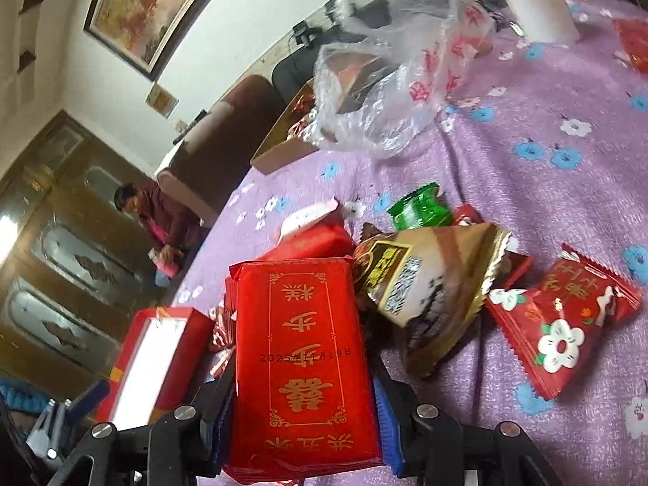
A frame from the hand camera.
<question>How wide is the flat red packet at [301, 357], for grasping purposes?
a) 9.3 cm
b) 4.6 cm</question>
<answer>b)</answer>
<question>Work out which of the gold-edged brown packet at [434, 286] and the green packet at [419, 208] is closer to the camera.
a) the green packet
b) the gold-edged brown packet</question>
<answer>b)</answer>
